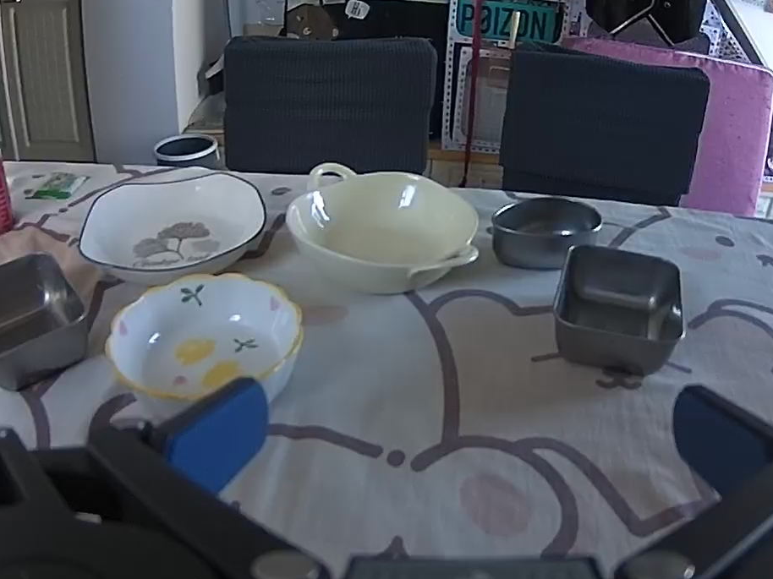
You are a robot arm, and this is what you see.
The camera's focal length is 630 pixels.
**Question:** Give me the width of the small round steel bowl at <535, 231>, please. Use a full sentence.
**Answer:** Measured across, the small round steel bowl at <535, 231> comes to 99 millimeters.

